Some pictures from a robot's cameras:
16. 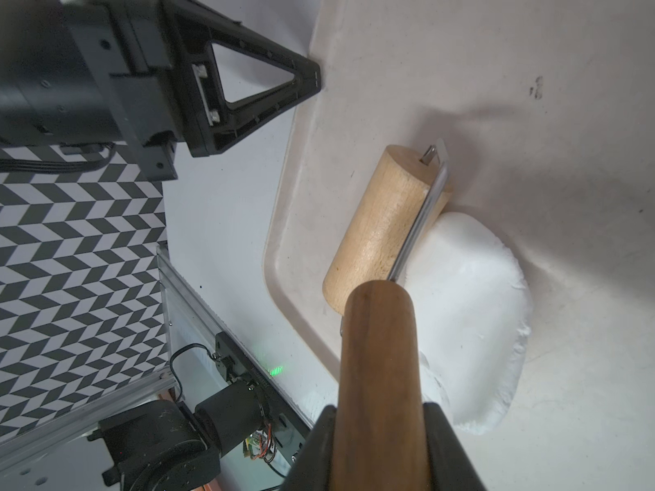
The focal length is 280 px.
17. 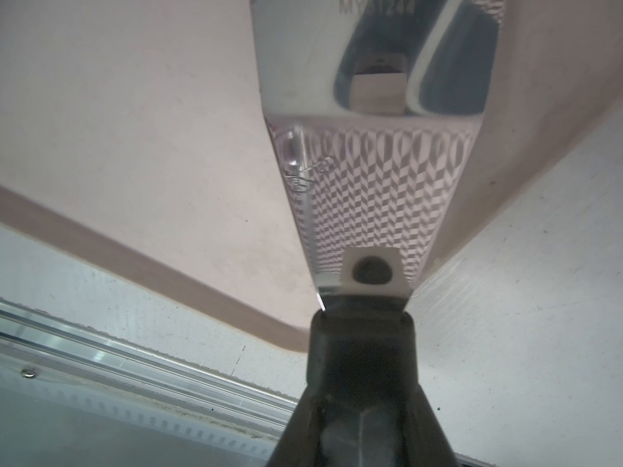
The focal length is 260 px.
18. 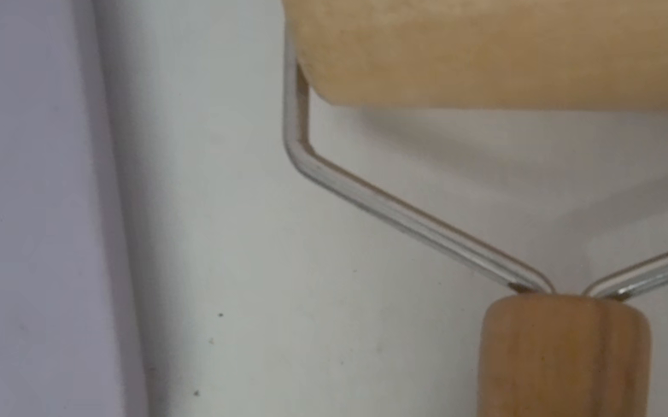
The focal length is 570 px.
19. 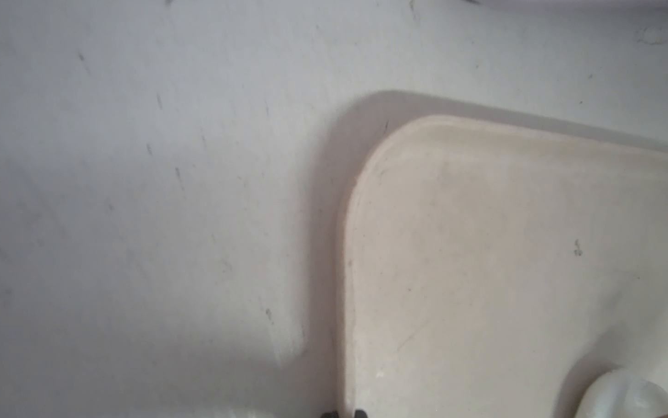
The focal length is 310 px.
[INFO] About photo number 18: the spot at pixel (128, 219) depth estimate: 16 centimetres.
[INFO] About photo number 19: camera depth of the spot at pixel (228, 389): 8 centimetres.
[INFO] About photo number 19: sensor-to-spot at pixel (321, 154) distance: 9 centimetres.
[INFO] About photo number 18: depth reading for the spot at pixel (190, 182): 15 centimetres.
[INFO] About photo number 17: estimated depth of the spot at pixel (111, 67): 10 centimetres.
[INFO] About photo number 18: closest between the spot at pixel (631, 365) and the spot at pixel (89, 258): The spot at pixel (631, 365).
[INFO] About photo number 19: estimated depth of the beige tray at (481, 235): 12 centimetres.
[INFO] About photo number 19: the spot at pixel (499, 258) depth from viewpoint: 12 centimetres.
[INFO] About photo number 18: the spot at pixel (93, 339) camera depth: 15 centimetres.
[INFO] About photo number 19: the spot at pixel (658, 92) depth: 18 centimetres.
